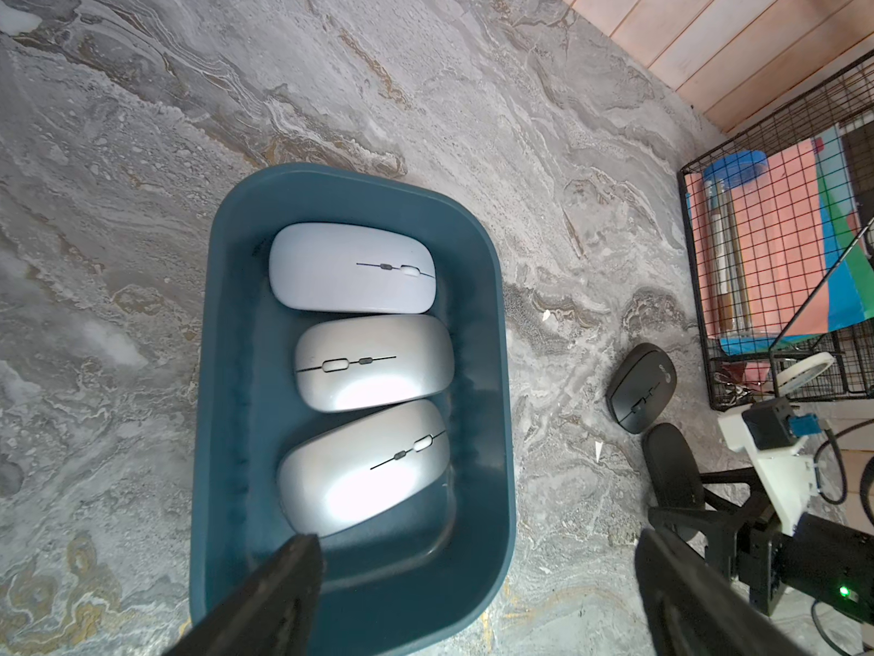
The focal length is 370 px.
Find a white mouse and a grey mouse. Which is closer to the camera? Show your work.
White mouse: pixel (341, 267), depth ~ 24.3 cm
Grey mouse: pixel (639, 392), depth ~ 35.8 cm
Compare the depths: 24.3 < 35.8
Closer to the camera: white mouse
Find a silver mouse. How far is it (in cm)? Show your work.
Location: (344, 476)
Edges: (345, 425), (383, 511)
Apparent size = sqrt((383 - 345)**2 + (511 - 425)**2) = 94 px
Physical size ~ 5.7 cm
Depth = focal length * physical size / apparent size = 370 * 5.7 / 94 = 22.4 cm
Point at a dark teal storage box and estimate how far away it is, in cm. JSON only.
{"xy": [417, 566], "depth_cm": 25.5}
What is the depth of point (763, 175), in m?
0.450
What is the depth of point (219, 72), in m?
0.250
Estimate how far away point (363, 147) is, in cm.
29.1
